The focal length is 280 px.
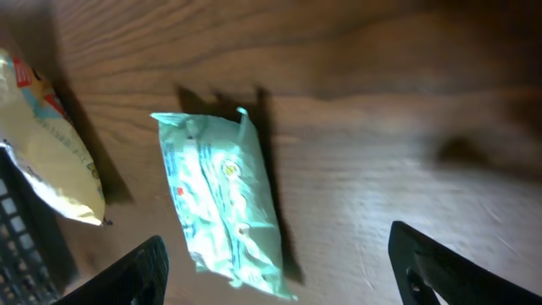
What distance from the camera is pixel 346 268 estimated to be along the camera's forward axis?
0.151 metres

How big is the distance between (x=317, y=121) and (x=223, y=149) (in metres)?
0.049

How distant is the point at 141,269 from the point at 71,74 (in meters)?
0.282

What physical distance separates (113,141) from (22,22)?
0.183m

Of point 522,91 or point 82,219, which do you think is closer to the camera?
point 522,91

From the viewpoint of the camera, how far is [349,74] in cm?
11.5

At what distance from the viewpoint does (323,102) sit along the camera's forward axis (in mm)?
126

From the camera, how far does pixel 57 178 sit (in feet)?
0.858

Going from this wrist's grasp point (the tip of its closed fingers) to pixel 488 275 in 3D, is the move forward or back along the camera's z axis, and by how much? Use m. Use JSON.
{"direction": "back", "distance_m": 0.036}

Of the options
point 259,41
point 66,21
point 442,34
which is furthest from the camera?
point 66,21

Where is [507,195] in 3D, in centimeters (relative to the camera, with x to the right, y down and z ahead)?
(8.5, 1.6, 9.7)

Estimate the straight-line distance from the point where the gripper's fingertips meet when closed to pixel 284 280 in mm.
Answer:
105

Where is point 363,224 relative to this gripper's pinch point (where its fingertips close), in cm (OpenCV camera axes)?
(4.7, 0.2, 4.1)

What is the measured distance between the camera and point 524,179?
3.65 inches

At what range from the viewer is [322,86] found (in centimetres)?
12.4

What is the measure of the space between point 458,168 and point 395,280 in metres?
0.051

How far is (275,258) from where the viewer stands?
0.161m

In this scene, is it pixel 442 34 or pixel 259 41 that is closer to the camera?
pixel 442 34

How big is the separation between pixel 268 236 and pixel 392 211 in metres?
0.069

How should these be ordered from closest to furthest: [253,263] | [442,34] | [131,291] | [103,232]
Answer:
[131,291]
[442,34]
[253,263]
[103,232]

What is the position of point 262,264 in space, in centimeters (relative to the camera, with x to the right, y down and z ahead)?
(-0.4, 6.6, 16.0)

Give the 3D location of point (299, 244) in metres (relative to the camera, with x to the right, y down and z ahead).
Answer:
(0.019, 0.056, 0.166)

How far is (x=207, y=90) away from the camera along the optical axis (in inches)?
6.61

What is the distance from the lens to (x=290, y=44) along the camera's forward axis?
0.415ft

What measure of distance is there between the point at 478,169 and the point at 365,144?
4.1 cm

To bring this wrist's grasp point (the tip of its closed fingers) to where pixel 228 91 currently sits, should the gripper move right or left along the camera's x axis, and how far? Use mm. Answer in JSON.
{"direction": "left", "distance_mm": 23}

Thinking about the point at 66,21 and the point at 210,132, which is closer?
the point at 210,132
